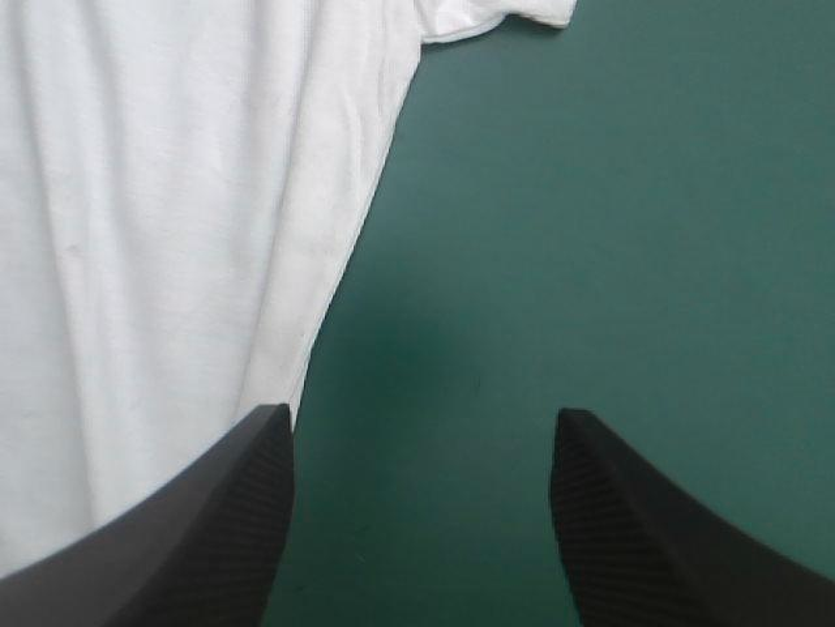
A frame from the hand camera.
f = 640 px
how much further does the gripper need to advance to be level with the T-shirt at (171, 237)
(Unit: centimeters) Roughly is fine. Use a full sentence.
Along where the gripper points, the separation between its tips and the T-shirt at (171, 237) is 14 centimeters.
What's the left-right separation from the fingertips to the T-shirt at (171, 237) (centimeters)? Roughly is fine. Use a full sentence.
The side-to-side move that centers the gripper on the T-shirt at (171, 237) is 10 centimeters left.
